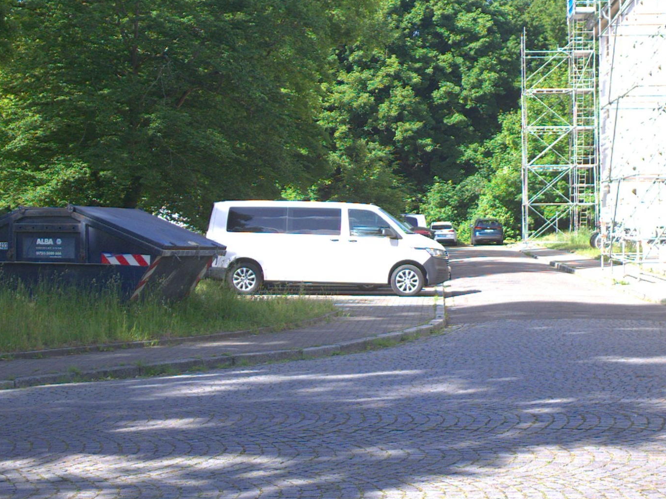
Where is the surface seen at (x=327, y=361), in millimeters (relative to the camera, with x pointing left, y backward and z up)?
(65, -18916, -1256)

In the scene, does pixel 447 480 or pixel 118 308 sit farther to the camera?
pixel 118 308

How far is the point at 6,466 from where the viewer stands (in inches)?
403

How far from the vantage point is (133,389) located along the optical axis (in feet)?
50.7

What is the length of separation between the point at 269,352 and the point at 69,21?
31955 millimetres

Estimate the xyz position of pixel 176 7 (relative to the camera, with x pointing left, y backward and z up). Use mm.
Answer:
(5348, -57103, 8234)

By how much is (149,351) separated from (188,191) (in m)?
33.3

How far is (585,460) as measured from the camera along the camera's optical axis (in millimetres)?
10290

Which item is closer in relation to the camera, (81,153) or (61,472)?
(61,472)

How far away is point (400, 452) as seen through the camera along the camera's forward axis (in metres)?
10.7

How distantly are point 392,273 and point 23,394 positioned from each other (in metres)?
19.6

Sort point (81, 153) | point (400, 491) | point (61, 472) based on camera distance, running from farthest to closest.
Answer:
point (81, 153), point (61, 472), point (400, 491)

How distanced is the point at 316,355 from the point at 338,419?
754cm

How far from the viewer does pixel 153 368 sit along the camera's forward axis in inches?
709

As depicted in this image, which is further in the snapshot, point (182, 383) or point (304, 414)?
point (182, 383)

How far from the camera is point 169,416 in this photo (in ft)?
41.5

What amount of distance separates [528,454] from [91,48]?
41357 millimetres

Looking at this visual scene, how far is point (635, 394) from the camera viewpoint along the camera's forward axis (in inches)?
557

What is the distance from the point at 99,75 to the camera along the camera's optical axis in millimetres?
50528

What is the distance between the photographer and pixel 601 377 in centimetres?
1554

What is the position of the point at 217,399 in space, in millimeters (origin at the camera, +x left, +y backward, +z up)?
(974, -14145, -1263)

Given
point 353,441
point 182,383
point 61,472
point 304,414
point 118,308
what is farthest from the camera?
point 118,308

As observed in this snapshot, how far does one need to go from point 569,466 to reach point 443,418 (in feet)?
7.58
